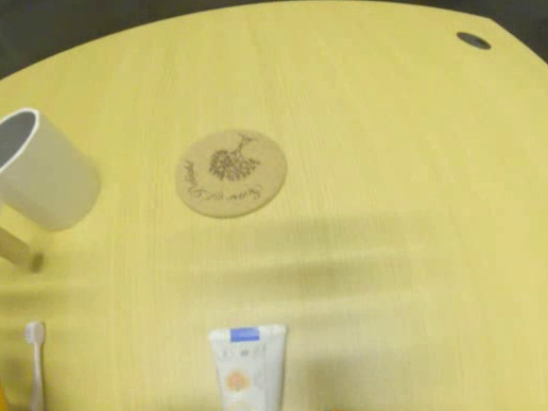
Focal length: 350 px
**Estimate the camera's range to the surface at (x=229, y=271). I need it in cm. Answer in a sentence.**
The range from the camera to the surface at (x=229, y=271) is 23.9 cm.

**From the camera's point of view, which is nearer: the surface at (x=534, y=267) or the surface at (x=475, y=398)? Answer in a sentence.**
Looking at the surface at (x=534, y=267) and the surface at (x=475, y=398), what sits nearer the lens is the surface at (x=475, y=398).

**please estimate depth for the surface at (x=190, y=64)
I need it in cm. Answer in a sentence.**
In camera coordinates, the surface at (x=190, y=64) has a depth of 39.9 cm.

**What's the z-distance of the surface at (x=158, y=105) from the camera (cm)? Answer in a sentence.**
The range from the camera to the surface at (x=158, y=105) is 35.6 cm.

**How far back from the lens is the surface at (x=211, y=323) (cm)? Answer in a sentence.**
From the lens, the surface at (x=211, y=323) is about 21.8 cm away.

